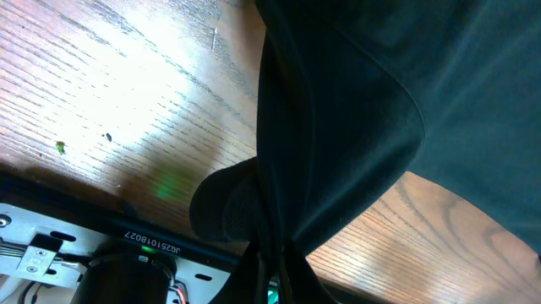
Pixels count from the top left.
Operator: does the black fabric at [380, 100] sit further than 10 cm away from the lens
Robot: yes
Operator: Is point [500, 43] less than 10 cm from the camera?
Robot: no
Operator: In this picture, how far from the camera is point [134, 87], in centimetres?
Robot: 17.4
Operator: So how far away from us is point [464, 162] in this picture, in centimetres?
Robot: 26.1
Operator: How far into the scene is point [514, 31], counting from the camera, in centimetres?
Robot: 19.9
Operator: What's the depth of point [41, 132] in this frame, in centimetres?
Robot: 17.9
